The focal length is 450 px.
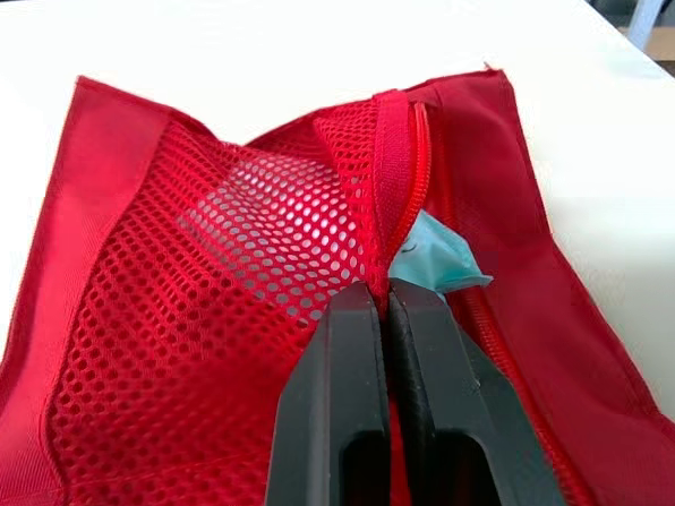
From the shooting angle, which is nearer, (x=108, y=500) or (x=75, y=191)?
(x=108, y=500)

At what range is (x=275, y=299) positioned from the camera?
0.114m

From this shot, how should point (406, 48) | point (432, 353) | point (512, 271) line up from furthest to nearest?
1. point (406, 48)
2. point (512, 271)
3. point (432, 353)

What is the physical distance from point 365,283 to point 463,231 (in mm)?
64

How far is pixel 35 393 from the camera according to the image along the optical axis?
113 millimetres

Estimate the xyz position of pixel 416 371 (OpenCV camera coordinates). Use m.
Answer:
(0.011, 0.017, 0.065)

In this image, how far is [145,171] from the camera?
0.507 ft

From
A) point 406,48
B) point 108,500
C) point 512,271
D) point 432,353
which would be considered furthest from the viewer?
point 406,48

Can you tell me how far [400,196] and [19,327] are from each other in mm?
122

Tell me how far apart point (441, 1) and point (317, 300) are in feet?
1.015

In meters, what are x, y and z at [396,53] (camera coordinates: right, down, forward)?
(0.037, -0.126, 0.280)

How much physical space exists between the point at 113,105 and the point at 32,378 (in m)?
0.107

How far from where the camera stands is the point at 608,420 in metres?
0.116

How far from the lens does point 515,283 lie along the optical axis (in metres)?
0.142

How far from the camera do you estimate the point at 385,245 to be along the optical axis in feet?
0.347

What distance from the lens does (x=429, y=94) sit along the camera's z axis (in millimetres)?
166

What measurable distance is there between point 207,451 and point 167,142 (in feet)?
0.361

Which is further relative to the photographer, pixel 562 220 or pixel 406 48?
pixel 406 48

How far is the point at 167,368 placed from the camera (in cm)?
10.6

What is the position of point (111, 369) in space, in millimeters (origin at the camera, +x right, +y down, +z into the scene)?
(-55, 28, 107)

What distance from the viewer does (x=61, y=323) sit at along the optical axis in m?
0.125

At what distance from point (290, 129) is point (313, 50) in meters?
0.147

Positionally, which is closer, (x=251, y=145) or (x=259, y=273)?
(x=259, y=273)
